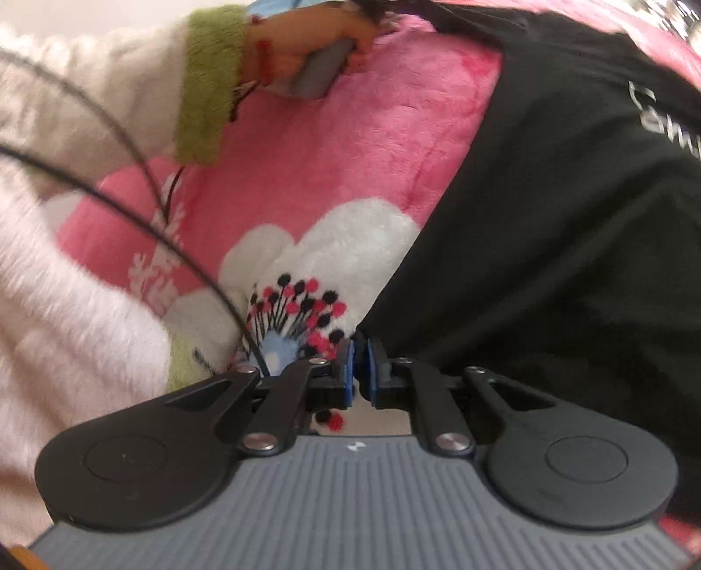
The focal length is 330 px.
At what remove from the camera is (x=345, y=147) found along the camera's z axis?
0.269 meters

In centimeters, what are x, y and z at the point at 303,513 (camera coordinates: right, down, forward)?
(-0.9, 3.8, 4.2)

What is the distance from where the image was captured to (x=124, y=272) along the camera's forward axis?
0.295 meters

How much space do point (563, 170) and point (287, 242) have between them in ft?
0.719

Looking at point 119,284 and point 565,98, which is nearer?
point 565,98

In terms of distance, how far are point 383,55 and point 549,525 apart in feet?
1.357

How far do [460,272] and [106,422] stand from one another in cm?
18.5

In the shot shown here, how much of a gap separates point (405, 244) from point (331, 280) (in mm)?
55

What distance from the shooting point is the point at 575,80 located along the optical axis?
24.9cm

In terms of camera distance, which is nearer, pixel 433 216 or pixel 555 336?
pixel 555 336

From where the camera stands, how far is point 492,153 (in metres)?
0.222

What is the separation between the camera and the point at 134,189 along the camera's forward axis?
0.343 meters

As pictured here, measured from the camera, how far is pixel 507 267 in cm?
18.4

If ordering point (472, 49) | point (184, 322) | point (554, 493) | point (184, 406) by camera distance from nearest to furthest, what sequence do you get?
1. point (554, 493)
2. point (184, 406)
3. point (184, 322)
4. point (472, 49)

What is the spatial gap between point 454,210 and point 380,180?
0.217 ft

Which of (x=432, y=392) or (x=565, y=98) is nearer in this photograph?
(x=432, y=392)

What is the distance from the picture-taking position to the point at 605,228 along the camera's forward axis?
0.578 ft

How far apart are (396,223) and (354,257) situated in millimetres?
37

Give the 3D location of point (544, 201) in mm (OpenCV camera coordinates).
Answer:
(128, -51, 195)

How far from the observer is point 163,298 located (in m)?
0.271

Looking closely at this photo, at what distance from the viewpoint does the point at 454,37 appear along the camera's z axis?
31.7 cm

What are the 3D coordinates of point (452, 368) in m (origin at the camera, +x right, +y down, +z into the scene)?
(0.054, 0.052, 0.177)

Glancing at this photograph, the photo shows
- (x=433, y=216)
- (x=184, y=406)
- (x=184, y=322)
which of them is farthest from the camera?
(x=184, y=322)
